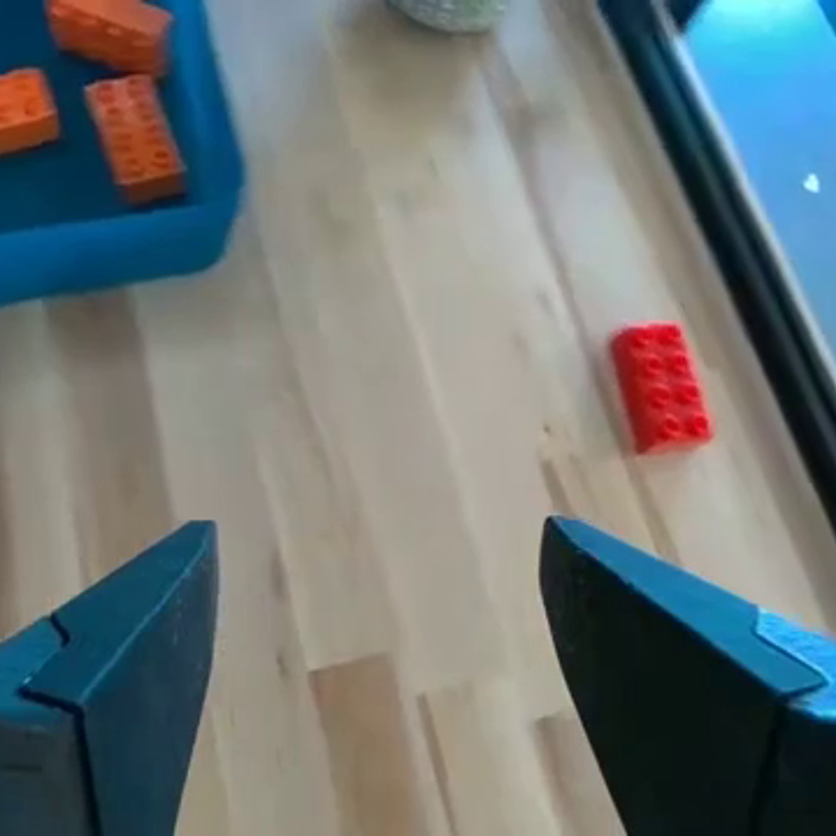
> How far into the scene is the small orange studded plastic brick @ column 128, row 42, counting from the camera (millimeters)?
398
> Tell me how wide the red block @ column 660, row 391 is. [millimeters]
37
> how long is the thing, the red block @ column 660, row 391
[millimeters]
66
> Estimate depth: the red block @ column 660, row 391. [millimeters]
376
